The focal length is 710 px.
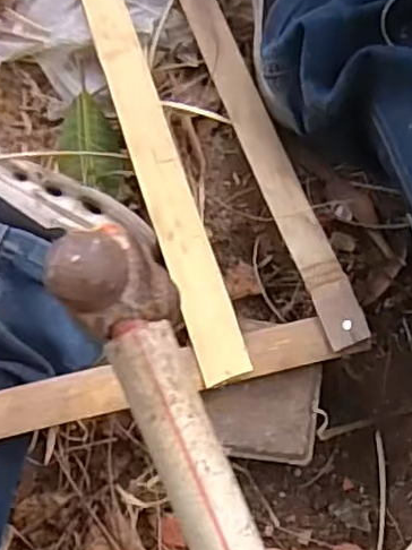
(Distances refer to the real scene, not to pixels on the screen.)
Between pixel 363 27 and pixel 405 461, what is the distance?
316mm

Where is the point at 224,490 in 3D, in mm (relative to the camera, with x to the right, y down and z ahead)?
(7, 78, 251)

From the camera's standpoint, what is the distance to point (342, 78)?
18.99 inches

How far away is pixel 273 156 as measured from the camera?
1.809 feet

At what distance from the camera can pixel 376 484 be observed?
20.99 inches

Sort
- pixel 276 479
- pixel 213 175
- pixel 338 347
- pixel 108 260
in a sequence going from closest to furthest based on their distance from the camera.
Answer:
1. pixel 108 260
2. pixel 338 347
3. pixel 276 479
4. pixel 213 175

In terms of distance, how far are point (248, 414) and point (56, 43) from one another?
0.358 meters

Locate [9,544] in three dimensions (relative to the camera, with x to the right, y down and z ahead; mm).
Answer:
(-156, 216, 568)

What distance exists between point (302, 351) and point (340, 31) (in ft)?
0.699

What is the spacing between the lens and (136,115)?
57.8 cm

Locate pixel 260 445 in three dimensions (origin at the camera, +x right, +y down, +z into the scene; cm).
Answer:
(3.8, 11.9, 48.7)

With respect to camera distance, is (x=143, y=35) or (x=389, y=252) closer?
(x=389, y=252)

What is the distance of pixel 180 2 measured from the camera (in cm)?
63.3

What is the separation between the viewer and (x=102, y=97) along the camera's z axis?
2.015 feet

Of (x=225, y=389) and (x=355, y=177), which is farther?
(x=355, y=177)

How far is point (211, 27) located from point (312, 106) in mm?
159

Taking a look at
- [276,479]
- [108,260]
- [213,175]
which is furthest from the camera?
[213,175]

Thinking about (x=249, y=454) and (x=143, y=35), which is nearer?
(x=249, y=454)

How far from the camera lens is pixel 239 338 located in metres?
0.490

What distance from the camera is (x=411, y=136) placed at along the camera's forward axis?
45.2 cm

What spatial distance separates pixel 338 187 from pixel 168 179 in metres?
0.141

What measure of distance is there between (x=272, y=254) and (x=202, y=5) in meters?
0.221

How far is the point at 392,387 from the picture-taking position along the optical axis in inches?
21.66
